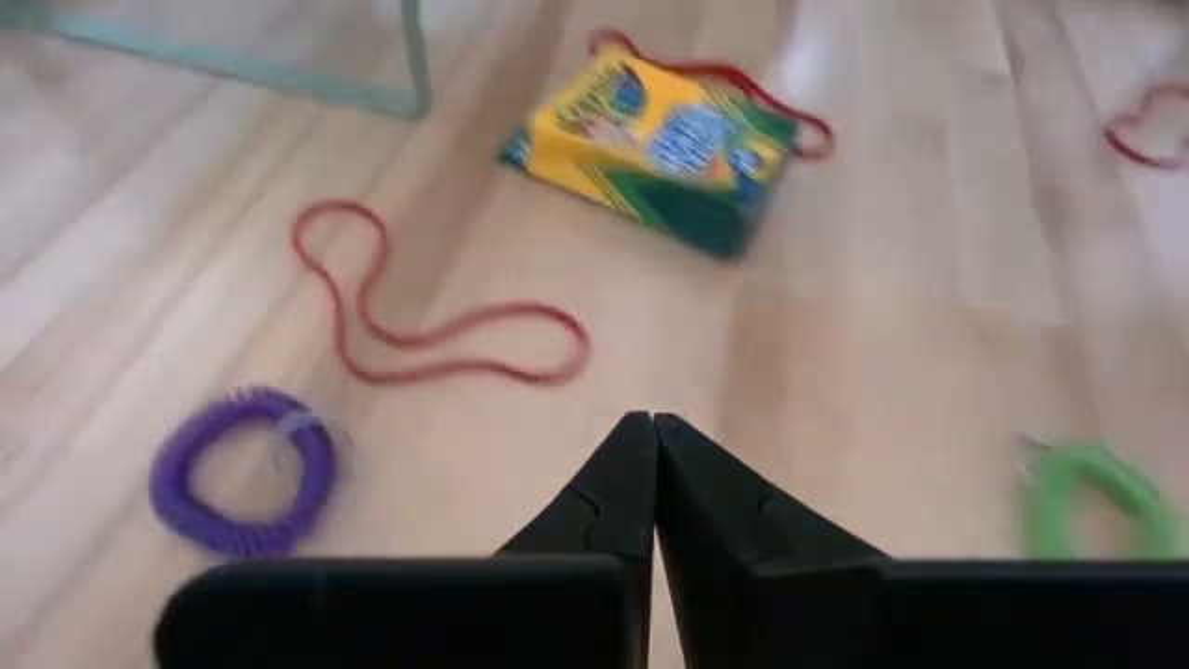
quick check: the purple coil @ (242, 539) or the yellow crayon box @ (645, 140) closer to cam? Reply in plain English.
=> Between the purple coil @ (242, 539) and the yellow crayon box @ (645, 140), the one that comes first in depth is the purple coil.
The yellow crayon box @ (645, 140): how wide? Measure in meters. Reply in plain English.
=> The yellow crayon box @ (645, 140) measures 0.098 m across.
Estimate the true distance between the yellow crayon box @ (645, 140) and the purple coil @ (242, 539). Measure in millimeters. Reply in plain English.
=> The real-world distance between the yellow crayon box @ (645, 140) and the purple coil @ (242, 539) is approximately 200 mm.
